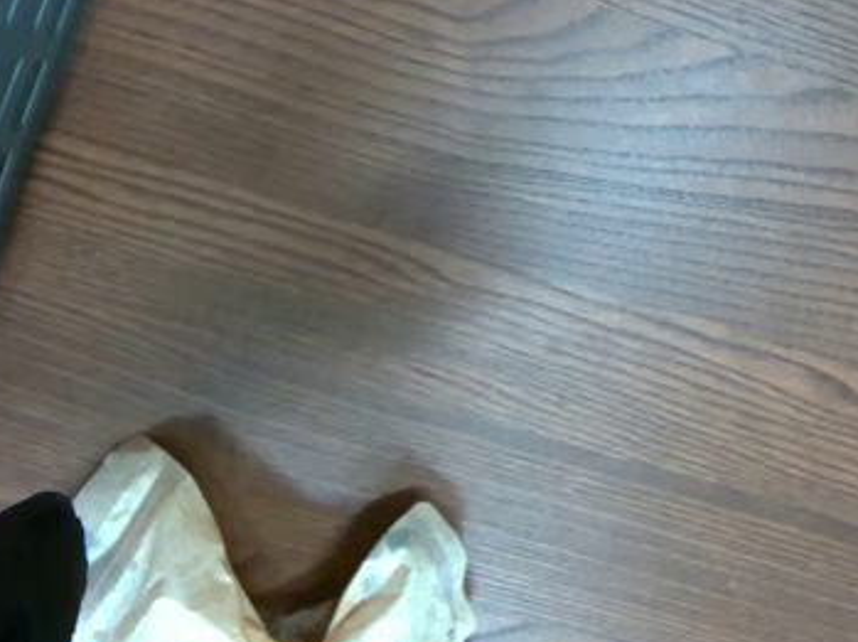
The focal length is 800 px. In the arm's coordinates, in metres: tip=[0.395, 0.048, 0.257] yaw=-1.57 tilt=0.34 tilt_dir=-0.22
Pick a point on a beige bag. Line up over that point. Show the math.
Beige bag: pixel (170, 635)
Where the gripper would land: (447, 261)
Gap right in the image ≈ -0.109 m
Gap up in the image ≈ -0.141 m
Image right, in the arm's axes = (cos(yaw), sin(yaw)) = (cos(-1.57), sin(-1.57)) = (0.001, -1.000)
Image up, in the arm's axes = (-sin(yaw), cos(yaw)) = (1.000, 0.001)
Move = gap right * image right + gap up * image up = -0.109 * (0.001, -1.000) + (-0.141) * (1.000, 0.001) = (-0.141, 0.109) m
Target = tip + move = (0.395, 0.048) + (-0.141, 0.109) = (0.254, 0.157) m
Length of the move = sqrt((-0.141)^2 + 0.109^2) = 0.178 m
Lined up before the move (within 0.02 m)? 0.178 >= 0.02, so no
